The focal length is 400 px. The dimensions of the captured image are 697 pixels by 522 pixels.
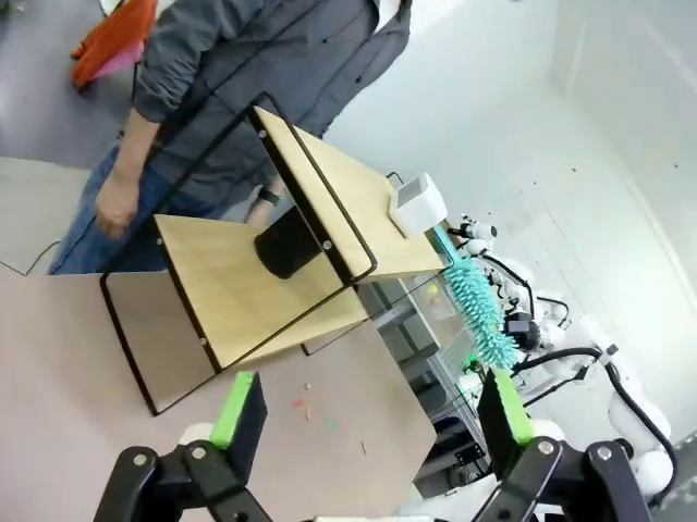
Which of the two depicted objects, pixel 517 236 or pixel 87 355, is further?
pixel 517 236

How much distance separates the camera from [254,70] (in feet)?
2.001

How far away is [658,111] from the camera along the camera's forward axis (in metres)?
1.813

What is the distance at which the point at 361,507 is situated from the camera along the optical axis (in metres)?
0.648

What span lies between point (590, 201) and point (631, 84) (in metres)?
1.311

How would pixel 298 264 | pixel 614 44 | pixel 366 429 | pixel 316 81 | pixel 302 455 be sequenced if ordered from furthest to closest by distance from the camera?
pixel 614 44 → pixel 366 429 → pixel 316 81 → pixel 302 455 → pixel 298 264

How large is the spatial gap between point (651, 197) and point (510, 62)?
1677 millimetres

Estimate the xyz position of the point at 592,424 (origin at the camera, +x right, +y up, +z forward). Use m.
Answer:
(2.312, -1.495, 3.032)

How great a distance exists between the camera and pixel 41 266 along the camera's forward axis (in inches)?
47.89

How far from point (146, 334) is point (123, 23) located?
2.214 m

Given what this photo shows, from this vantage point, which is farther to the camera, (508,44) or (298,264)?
(508,44)

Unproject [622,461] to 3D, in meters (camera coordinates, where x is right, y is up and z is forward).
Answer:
(0.069, -0.050, 0.074)

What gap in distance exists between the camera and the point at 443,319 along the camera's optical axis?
85.38 inches

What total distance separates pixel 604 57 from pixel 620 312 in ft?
7.144

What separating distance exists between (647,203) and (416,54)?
2.430m

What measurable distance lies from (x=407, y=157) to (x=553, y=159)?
1352mm

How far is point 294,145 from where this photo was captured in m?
0.379

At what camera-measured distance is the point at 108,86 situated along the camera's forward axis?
209.4 cm

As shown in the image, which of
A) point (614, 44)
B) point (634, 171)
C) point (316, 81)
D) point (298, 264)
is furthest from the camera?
point (634, 171)

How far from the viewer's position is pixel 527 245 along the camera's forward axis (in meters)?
3.294

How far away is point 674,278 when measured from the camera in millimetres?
2682

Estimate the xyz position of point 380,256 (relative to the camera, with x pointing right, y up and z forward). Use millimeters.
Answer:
(34, 12, 417)

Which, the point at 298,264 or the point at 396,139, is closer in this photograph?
the point at 298,264
